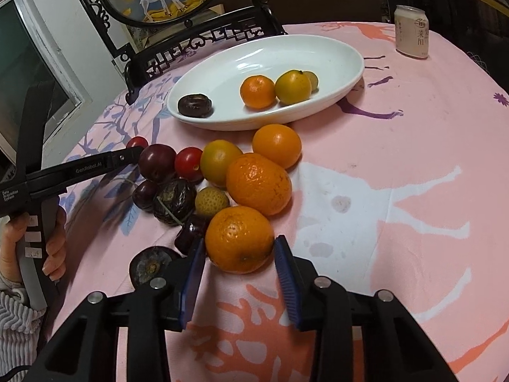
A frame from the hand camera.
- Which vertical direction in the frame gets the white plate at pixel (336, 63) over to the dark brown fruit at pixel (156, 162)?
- Down.
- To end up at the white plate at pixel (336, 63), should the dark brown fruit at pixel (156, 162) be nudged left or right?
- Right.
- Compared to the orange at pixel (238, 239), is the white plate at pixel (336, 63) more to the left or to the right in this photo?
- Right.
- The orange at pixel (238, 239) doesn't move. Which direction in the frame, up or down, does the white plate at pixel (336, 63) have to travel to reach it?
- Down.
